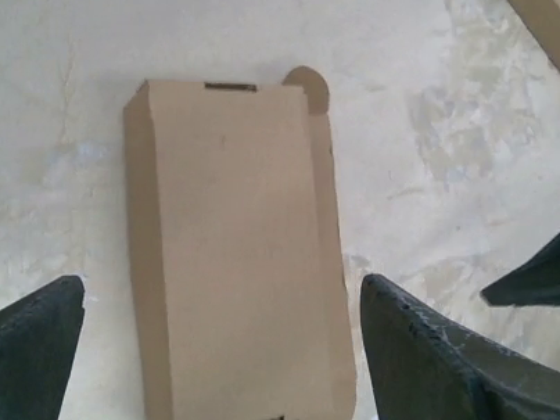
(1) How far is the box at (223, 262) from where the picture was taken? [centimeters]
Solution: about 27.3 centimeters
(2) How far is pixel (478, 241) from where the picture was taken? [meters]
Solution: about 0.430 meters
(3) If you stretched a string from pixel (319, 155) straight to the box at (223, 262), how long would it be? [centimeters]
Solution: about 12.6 centimeters
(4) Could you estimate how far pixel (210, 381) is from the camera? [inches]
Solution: about 10.4 inches
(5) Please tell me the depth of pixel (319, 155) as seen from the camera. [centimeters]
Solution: about 36.6 centimeters
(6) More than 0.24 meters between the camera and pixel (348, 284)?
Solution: yes
